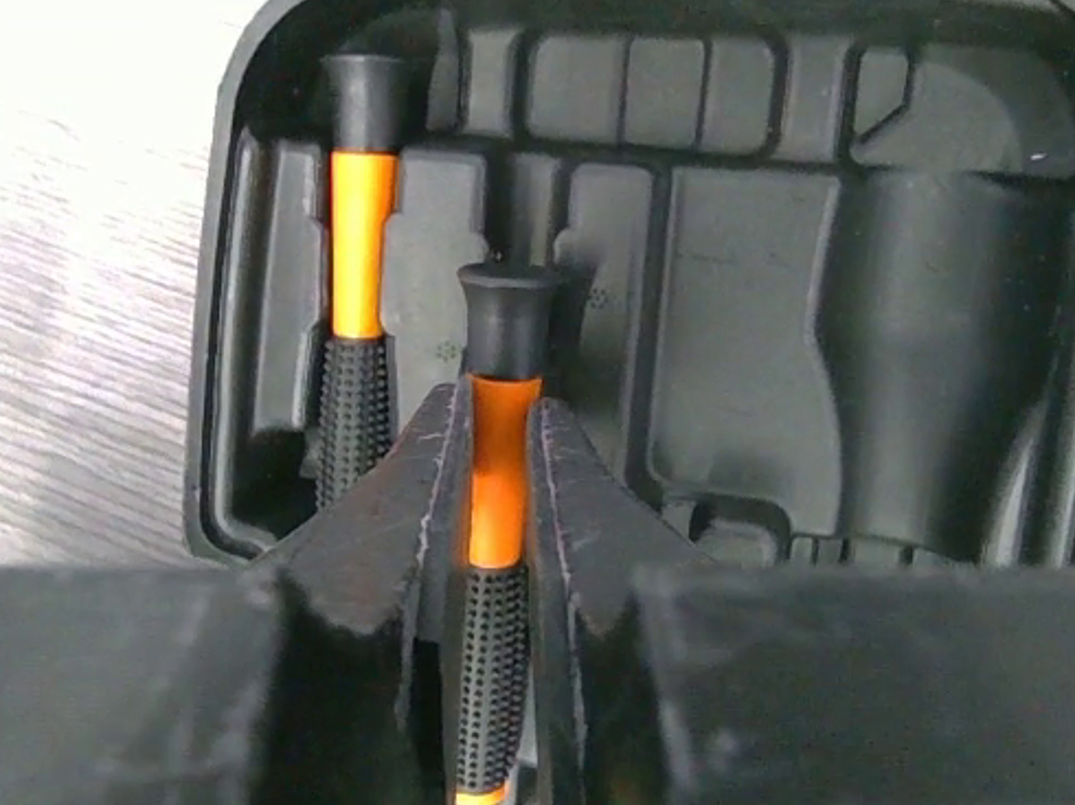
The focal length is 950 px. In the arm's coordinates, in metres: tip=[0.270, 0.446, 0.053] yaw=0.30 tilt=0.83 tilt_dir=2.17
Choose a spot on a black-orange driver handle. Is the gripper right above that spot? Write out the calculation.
Black-orange driver handle: pixel (367, 77)
Spot straight below the gripper: (499, 419)
Error right in the picture: about -0.025 m
Error up in the picture: about 0.055 m
Picture right, in the arm's axes = (cos(yaw), sin(yaw)) = (cos(0.30), sin(0.30)) = (0.955, 0.296)
Picture up, in the arm's axes = (-sin(yaw), cos(yaw)) = (-0.296, 0.955)
Move = error right * picture right + error up * picture up = -0.025 * (0.955, 0.296) + 0.055 * (-0.296, 0.955) = (-0.040, 0.045) m
New position = tip + move = (0.270, 0.446) + (-0.040, 0.045) = (0.230, 0.491) m
Distance to move = sqrt((-0.040)^2 + 0.045^2) = 0.060 m
Lined up (within 0.02 m)? 0.060 >= 0.02, so no
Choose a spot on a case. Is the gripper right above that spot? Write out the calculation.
Case: pixel (942, 343)
Spot straight below the gripper: (499, 419)
Error right in the picture: about 0.066 m
Error up in the picture: about 0.013 m
Picture right, in the arm's axes = (cos(yaw), sin(yaw)) = (cos(0.30), sin(0.30)) = (0.955, 0.296)
Picture up, in the arm's axes = (-sin(yaw), cos(yaw)) = (-0.296, 0.955)
Move = error right * picture right + error up * picture up = 0.066 * (0.955, 0.296) + 0.013 * (-0.296, 0.955) = (0.059, 0.032) m
New position = tip + move = (0.270, 0.446) + (0.059, 0.032) = (0.329, 0.478) m
Distance to move = sqrt(0.059^2 + 0.032^2) = 0.067 m
Lined up (within 0.02 m)? 0.067 >= 0.02, so no
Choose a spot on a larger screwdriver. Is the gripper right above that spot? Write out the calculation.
Larger screwdriver: pixel (503, 288)
Spot straight below the gripper: (499, 419)
Error right in the picture: about 0.004 m
Error up in the picture: about 0.022 m
Picture right, in the arm's axes = (cos(yaw), sin(yaw)) = (cos(0.30), sin(0.30)) = (0.955, 0.296)
Picture up, in the arm's axes = (-sin(yaw), cos(yaw)) = (-0.296, 0.955)
Move = error right * picture right + error up * picture up = 0.004 * (0.955, 0.296) + 0.022 * (-0.296, 0.955) = (-0.003, 0.022) m
New position = tip + move = (0.270, 0.446) + (-0.003, 0.022) = (0.267, 0.468) m
Distance to move = sqrt((-0.003)^2 + 0.022^2) = 0.022 m
Lined up (within 0.02 m)? 0.022 >= 0.02, so no
